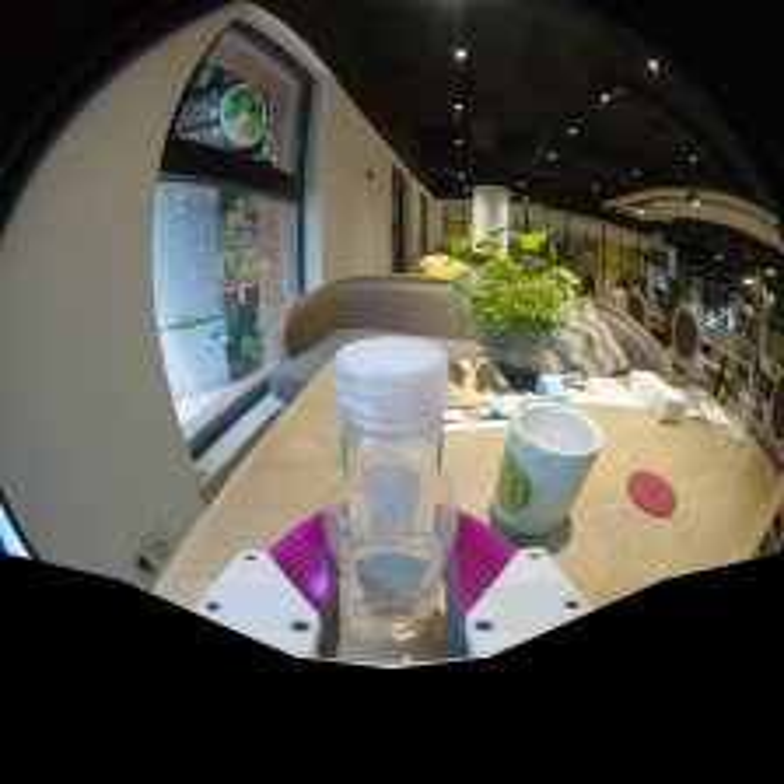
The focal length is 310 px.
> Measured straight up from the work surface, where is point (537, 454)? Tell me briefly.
Relative to the work surface, the height of point (537, 454) is 90 millimeters.
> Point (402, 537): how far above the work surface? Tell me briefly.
Relative to the work surface, the height of point (402, 537) is 135 millimeters.
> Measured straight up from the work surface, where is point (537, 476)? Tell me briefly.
Relative to the work surface, the height of point (537, 476) is 72 millimeters.
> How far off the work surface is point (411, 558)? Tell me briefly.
Point (411, 558) is 126 millimeters above the work surface.
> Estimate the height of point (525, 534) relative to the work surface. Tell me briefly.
Relative to the work surface, the height of point (525, 534) is 0 millimeters.
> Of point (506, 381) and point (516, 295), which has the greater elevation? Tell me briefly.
The one that's higher is point (516, 295).
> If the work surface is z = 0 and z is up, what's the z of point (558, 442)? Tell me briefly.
Measured up from the work surface, point (558, 442) is at 66 millimeters.
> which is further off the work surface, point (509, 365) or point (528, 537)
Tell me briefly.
Of point (509, 365) and point (528, 537), point (509, 365) is higher.
